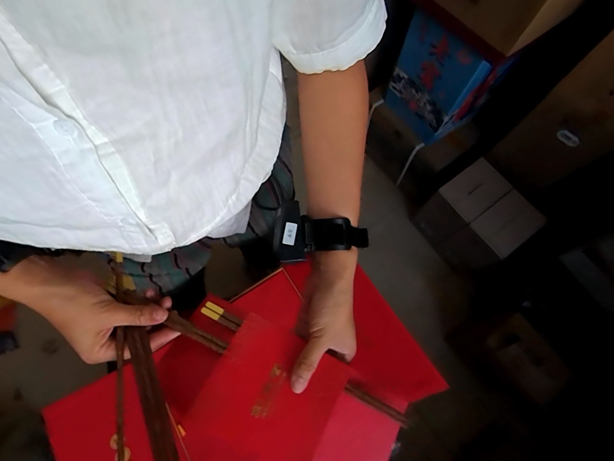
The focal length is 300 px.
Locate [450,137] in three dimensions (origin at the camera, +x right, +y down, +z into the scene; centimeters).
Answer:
(56.9, -36.6, 119.6)

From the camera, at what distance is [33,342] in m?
1.258

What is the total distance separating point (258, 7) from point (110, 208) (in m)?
0.169

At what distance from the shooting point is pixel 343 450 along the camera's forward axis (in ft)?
0.992

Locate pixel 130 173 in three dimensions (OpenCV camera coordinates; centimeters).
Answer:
(-12.5, -4.0, 21.4)

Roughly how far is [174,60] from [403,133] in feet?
3.995

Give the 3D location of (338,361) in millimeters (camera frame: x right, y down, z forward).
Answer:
(34, 143, 330)

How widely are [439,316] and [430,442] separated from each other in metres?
0.484

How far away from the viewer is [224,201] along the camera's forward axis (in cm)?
29.0

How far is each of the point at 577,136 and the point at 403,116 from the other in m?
0.557

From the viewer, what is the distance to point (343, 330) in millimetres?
318

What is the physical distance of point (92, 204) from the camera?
0.712ft

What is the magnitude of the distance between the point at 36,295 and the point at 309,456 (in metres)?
0.311

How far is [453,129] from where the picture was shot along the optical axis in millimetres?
1175

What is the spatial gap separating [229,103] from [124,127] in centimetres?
7.1

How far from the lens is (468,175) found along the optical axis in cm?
117.5

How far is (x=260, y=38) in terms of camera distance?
19.9 centimetres

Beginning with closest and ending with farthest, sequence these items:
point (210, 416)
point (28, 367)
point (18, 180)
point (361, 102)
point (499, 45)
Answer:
point (18, 180), point (210, 416), point (361, 102), point (499, 45), point (28, 367)

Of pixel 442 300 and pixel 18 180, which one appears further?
pixel 442 300

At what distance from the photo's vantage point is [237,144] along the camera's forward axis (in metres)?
0.254

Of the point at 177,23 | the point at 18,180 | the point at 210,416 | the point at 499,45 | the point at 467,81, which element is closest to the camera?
the point at 177,23

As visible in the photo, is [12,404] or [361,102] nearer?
[361,102]

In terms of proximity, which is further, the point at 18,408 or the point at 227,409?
the point at 18,408
